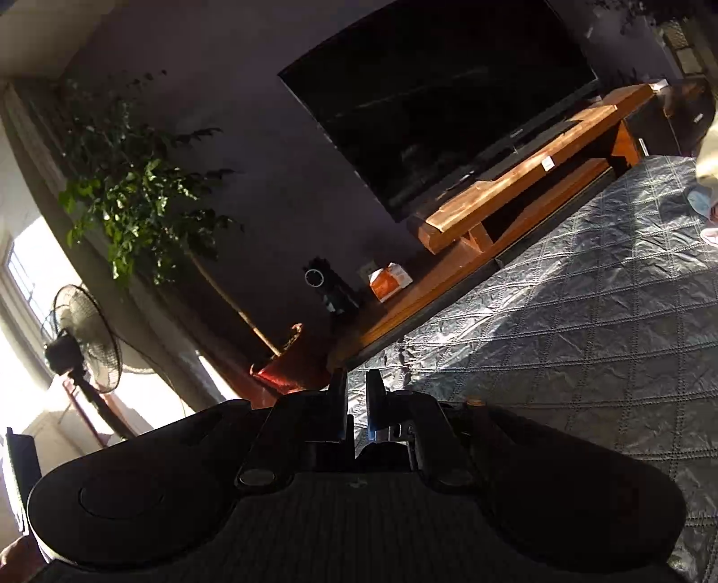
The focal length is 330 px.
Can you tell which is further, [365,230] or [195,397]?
[365,230]

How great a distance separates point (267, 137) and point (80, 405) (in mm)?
1569

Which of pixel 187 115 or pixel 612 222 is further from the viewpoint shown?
pixel 187 115

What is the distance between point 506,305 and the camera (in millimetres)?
437

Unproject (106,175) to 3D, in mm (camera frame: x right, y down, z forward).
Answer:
(-861, -433, 846)

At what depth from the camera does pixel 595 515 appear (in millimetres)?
38

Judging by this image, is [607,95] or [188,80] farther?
[188,80]

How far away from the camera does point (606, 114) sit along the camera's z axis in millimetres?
767

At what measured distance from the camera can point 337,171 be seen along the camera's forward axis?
1266 millimetres

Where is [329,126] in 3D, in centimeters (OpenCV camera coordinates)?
(-9.2, -54.6, 94.2)

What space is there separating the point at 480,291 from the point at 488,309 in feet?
0.185

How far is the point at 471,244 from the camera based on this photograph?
1.008 metres

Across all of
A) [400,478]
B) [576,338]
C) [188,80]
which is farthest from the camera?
[188,80]

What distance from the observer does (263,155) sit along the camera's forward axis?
122.8 centimetres

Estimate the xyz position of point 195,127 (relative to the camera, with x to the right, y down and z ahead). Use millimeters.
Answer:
(-701, -749, 1179)

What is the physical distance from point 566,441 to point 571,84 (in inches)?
54.72

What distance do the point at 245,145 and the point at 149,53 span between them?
2.647 feet

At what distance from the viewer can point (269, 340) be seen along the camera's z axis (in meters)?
1.133

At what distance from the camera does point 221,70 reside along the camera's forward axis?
1103 mm

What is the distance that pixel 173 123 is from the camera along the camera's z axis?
1.164 m

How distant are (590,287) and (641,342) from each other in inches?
4.88

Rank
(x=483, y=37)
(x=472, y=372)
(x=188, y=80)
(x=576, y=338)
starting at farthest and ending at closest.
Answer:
(x=188, y=80)
(x=483, y=37)
(x=472, y=372)
(x=576, y=338)

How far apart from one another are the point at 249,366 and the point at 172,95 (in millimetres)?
1249
